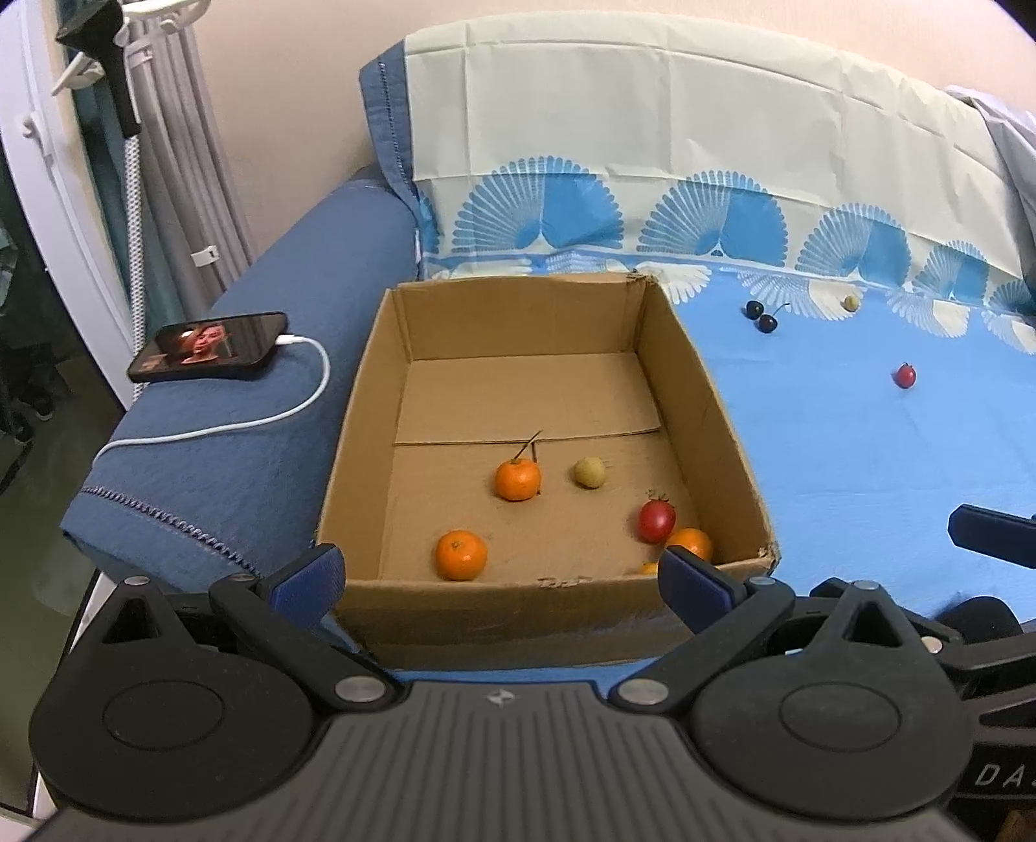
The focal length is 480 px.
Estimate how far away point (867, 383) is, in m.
0.522
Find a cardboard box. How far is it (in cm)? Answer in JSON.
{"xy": [591, 361], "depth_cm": 54.0}
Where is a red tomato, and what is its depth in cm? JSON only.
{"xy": [656, 521], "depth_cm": 36.3}
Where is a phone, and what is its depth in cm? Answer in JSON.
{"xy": [235, 346], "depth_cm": 36.1}
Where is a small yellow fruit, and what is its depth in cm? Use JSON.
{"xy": [588, 471], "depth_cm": 41.4}
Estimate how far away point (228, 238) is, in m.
0.874
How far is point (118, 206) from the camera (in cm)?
58.0
